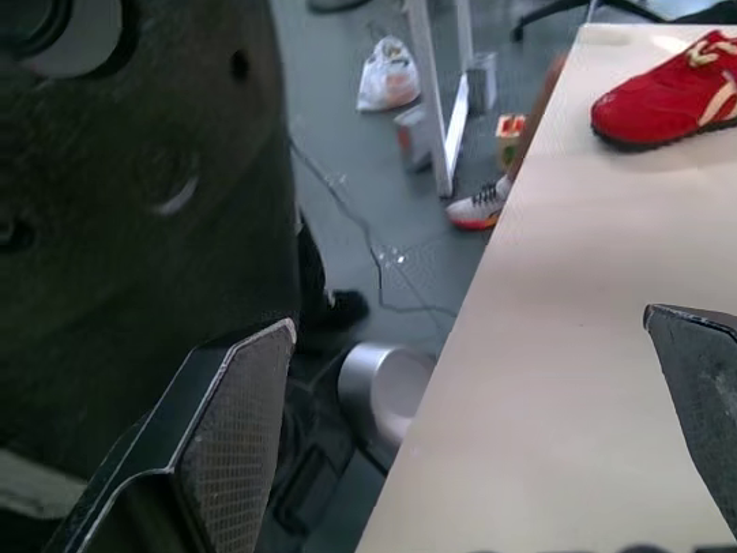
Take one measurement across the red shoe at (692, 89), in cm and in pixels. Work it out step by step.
Physical size ~ 6.9 cm
Edges: (683, 53), (704, 132)
Size in the image = sqrt((704 - 683)**2 + (132 - 53)**2) = 82 px
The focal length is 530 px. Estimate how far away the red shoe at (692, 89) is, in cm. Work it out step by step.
Depth = focal length * physical size / size in the image = 530 * 6.9 / 82 = 44.6 cm
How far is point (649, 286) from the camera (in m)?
0.346
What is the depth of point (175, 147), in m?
0.190
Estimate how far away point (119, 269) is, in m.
0.183
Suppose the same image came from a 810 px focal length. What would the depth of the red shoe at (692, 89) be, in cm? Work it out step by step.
Depth = focal length * physical size / size in the image = 810 * 6.9 / 82 = 68.2 cm
